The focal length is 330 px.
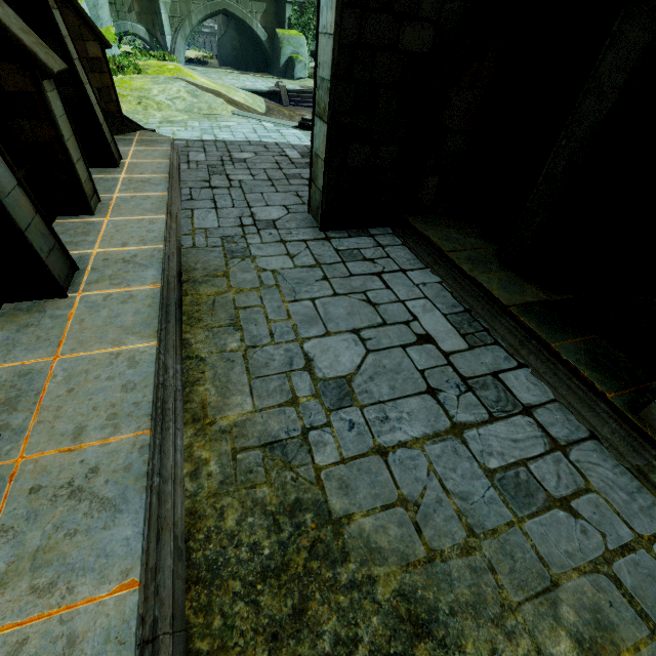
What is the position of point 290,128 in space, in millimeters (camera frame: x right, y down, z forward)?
(-1539, -8201, 13492)

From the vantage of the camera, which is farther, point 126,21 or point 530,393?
point 126,21

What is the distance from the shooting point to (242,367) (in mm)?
3863

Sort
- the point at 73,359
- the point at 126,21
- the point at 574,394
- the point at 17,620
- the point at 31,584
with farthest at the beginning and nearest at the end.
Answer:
the point at 126,21, the point at 574,394, the point at 73,359, the point at 31,584, the point at 17,620

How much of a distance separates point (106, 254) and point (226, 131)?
9.61 meters

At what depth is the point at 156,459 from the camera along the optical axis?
2.79m

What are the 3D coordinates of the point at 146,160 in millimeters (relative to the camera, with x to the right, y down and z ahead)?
(-4503, -4147, 8117)

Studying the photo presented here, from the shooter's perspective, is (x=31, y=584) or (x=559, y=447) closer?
(x=31, y=584)

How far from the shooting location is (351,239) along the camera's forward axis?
6551 millimetres

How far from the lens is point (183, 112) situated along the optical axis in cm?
1403

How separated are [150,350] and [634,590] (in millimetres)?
4757

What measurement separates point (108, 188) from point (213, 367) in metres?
5.36

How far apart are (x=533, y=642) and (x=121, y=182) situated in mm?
9067

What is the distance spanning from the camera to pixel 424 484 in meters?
3.01

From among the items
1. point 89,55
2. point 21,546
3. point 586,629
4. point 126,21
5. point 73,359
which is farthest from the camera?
point 126,21

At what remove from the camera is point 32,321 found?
3.71 metres

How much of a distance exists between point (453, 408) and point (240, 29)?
118ft

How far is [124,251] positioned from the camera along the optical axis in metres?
4.95

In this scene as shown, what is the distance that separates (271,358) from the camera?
13.1ft

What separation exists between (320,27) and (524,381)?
20.1ft

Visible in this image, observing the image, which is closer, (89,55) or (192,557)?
(192,557)

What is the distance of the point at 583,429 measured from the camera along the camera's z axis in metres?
3.60

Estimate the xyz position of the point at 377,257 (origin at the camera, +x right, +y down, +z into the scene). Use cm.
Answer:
(92, -130, 609)
